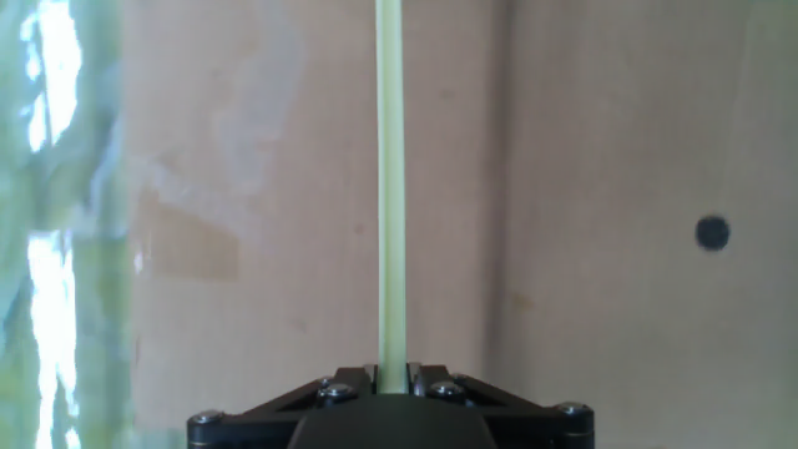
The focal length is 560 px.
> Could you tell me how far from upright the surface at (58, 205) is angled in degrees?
About 88 deg.
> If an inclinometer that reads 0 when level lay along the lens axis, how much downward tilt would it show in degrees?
About 78 deg.
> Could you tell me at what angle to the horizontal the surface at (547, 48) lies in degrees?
About 0 deg.
